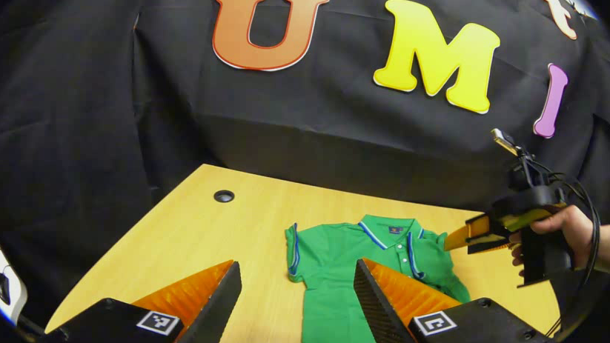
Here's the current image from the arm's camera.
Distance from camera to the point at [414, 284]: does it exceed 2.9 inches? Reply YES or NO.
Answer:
YES
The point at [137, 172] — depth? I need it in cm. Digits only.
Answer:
58.0
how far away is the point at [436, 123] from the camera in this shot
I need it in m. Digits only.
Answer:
0.513
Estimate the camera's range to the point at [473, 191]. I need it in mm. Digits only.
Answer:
585
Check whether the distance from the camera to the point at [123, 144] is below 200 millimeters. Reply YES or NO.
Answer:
NO
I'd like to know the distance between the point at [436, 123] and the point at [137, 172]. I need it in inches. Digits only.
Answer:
33.2
